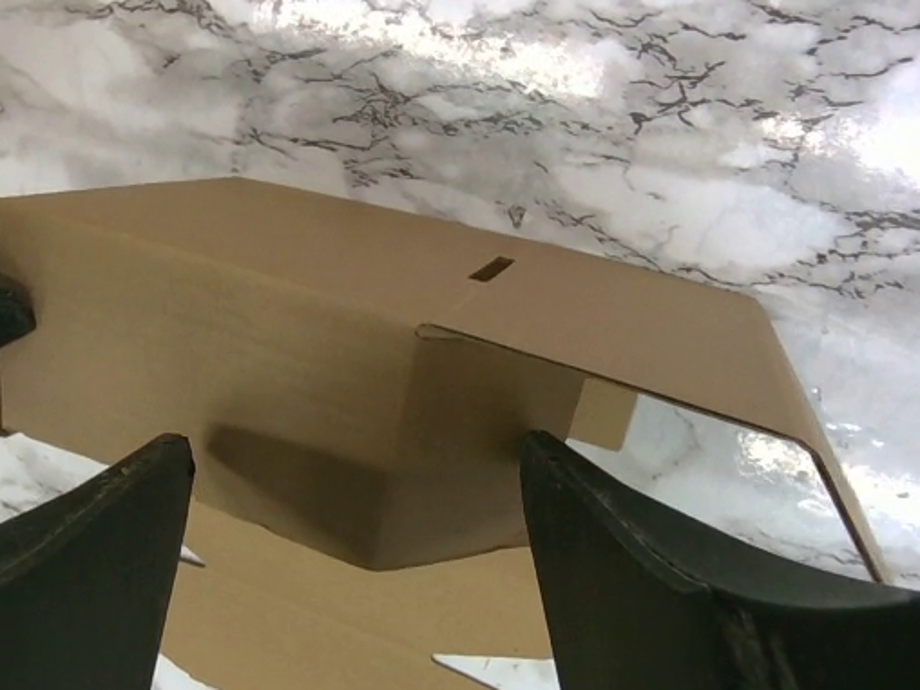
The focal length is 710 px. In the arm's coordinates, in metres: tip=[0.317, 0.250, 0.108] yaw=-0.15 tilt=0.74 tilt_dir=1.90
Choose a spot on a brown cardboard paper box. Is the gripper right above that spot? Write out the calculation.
Brown cardboard paper box: at (354, 359)
Where the gripper would land: (352, 447)
Offset right in the picture ≈ 0.006 m
Offset up in the picture ≈ 0.021 m
Picture right, in the arm's axes = (cos(yaw), sin(yaw)) = (cos(-0.15), sin(-0.15)) = (0.989, -0.149)
Picture up, in the arm's axes = (-sin(yaw), cos(yaw)) = (0.149, 0.989)
Move = offset right × picture right + offset up × picture up = 0.006 × (0.989, -0.149) + 0.021 × (0.149, 0.989) = (0.009, 0.020) m
New position = tip + move = (0.317, 0.250) + (0.009, 0.020) = (0.326, 0.270) m
Distance to move = √(0.009² + 0.020²) = 0.022 m
Lined up (within 0.02 m)? 0.022 ≥ 0.02, so no
